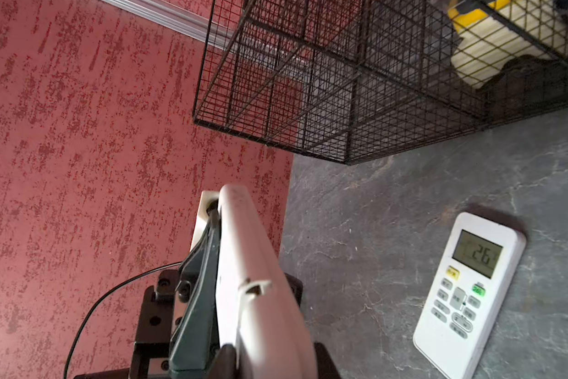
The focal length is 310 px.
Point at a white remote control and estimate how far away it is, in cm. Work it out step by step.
Pixel: (483, 248)
Edges: (436, 367), (494, 222)
Apparent span = √((494 - 436)² + (367 - 222)²) = 156 px
True span ≈ 12.9 cm
Depth = focal length × true span / apparent span = 310 × 12.9 / 156 = 25.6 cm
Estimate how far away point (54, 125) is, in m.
0.580
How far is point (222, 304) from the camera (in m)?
0.141
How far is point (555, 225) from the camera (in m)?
0.230
